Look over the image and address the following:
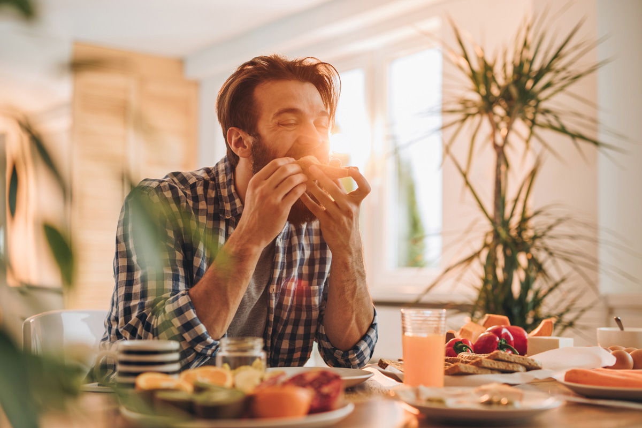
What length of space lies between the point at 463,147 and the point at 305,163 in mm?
2127

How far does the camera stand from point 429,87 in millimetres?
3824

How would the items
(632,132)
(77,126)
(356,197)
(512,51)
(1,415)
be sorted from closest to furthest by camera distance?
(1,415) → (77,126) → (356,197) → (632,132) → (512,51)

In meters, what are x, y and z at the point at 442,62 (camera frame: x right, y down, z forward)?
(0.73, -0.91, 3.57)

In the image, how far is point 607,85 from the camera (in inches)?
104

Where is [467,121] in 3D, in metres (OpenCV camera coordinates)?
(0.82, -0.51, 3.31)

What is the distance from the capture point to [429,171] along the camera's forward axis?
3.79 metres

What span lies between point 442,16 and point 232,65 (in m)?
2.02

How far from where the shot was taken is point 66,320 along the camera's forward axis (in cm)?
154

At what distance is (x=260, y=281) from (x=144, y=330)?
42 centimetres

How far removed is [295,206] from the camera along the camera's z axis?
5.25 feet

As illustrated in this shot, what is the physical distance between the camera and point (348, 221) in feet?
4.67

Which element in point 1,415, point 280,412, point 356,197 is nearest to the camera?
point 1,415

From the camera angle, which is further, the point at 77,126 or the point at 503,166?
the point at 503,166

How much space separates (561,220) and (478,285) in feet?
3.04

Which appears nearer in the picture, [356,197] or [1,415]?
[1,415]

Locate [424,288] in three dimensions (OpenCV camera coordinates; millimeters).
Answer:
(628, 453, 3613)

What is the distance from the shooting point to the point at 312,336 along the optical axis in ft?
5.00

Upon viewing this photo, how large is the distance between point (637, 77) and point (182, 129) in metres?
3.87

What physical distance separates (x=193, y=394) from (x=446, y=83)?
3141 mm

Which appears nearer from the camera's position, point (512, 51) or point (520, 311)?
point (520, 311)

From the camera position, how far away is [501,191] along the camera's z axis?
242cm

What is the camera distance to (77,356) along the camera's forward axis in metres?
0.21
